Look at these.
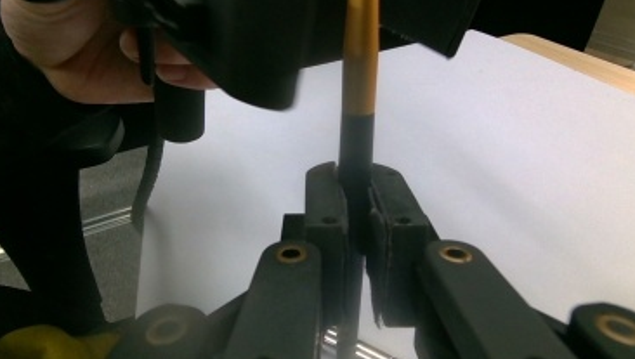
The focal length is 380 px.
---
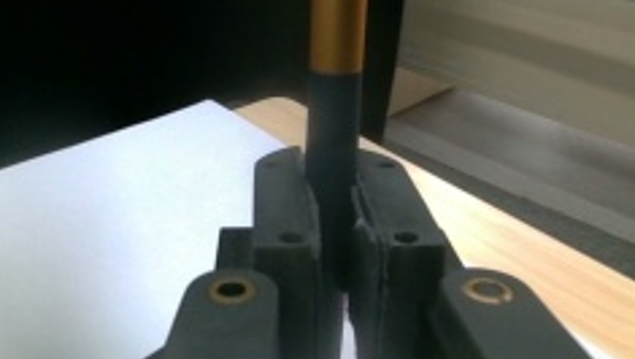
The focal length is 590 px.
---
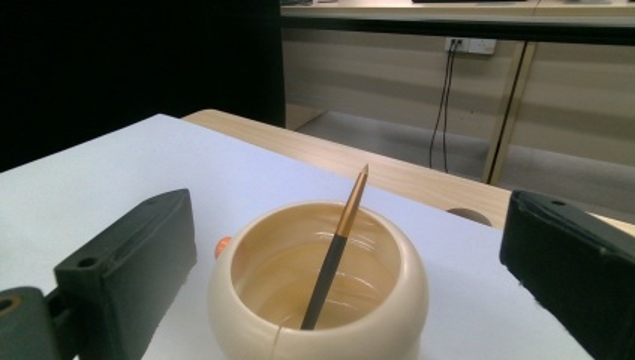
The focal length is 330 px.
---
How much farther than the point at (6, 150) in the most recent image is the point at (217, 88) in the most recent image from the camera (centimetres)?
43.7 cm more distance.

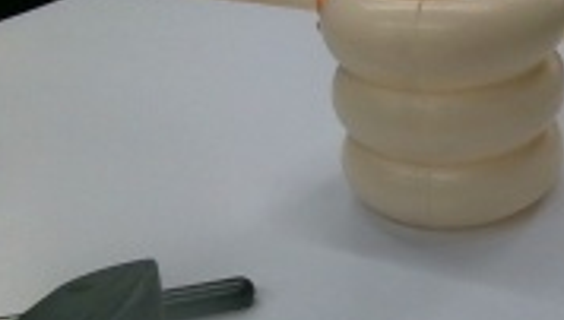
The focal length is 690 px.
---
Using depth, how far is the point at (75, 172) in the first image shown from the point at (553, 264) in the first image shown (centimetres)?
My estimate is 43.2 cm.

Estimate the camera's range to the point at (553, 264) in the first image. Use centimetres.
About 24.4 cm.

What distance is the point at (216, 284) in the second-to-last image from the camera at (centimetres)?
Around 14.3 cm.

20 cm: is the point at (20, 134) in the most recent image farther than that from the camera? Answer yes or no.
Yes.

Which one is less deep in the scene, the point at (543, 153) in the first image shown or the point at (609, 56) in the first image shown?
That would be the point at (543, 153) in the first image shown.

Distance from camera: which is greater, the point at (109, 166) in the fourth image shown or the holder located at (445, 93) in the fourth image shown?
the point at (109, 166) in the fourth image shown

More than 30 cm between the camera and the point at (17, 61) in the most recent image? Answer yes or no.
Yes.

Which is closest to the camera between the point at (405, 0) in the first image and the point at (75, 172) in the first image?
The point at (405, 0) in the first image is nearer the lens.

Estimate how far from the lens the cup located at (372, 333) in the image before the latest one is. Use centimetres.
It's 11.8 cm away.

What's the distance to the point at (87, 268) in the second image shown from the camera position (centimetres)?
Estimated at 43.2 cm.

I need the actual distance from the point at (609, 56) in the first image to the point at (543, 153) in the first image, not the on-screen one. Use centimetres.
Somewhere around 148.1 cm.

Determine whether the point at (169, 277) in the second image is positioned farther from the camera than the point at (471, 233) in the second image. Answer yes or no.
No.

